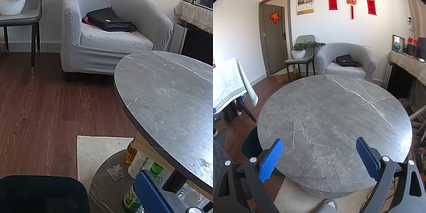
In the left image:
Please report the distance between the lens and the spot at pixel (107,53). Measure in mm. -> It's 1169 millimetres away.
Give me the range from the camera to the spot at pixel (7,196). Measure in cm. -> Approximately 41 centimetres.
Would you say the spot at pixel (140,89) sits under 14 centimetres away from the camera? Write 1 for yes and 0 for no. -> 0
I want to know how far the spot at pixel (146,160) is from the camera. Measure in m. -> Approximately 0.56 metres.
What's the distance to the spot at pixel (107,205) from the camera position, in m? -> I'd say 0.53 metres.
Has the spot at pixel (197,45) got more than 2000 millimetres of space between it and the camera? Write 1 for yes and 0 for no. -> 0
